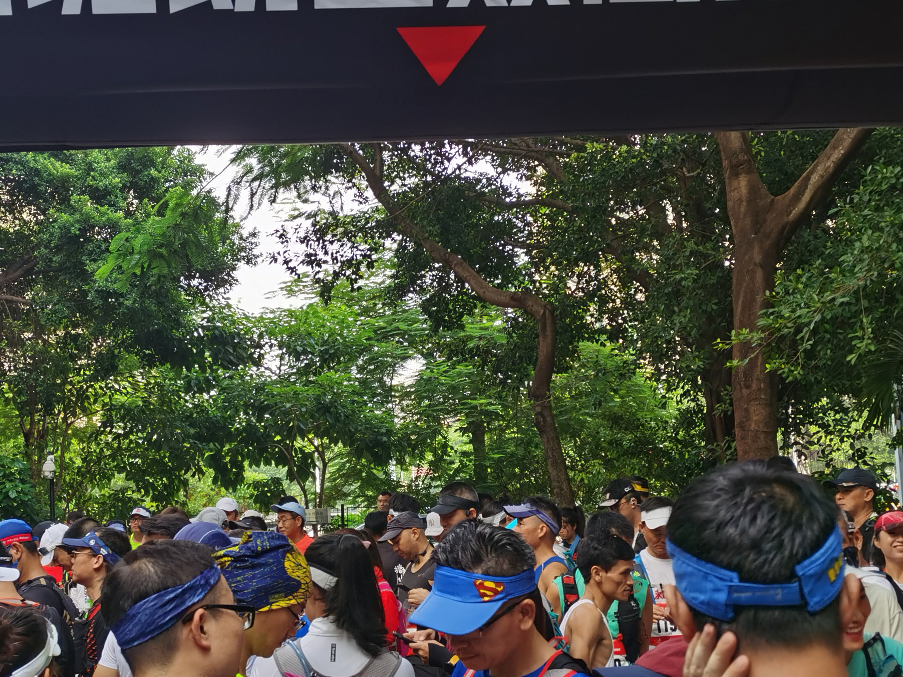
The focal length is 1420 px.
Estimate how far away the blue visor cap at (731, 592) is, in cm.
146.0
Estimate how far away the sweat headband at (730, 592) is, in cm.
146.0
